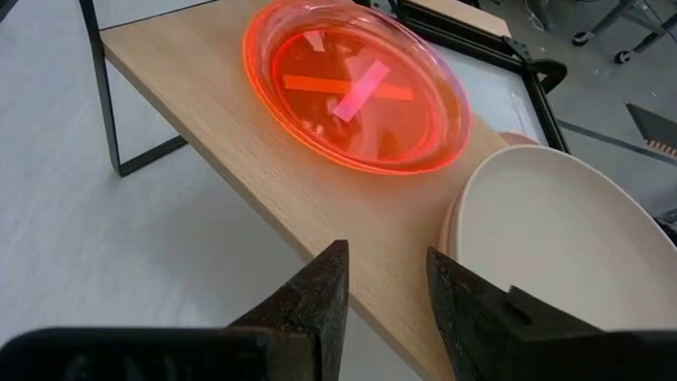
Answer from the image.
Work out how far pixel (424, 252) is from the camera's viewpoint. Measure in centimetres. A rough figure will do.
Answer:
20 cm
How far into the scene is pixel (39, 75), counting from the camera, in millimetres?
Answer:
330 mm
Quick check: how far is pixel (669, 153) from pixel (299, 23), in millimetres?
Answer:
3324 mm
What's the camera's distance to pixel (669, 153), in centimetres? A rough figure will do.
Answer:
253 cm
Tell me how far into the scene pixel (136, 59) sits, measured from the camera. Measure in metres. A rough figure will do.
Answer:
0.20 m
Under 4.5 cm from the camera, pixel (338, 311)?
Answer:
No
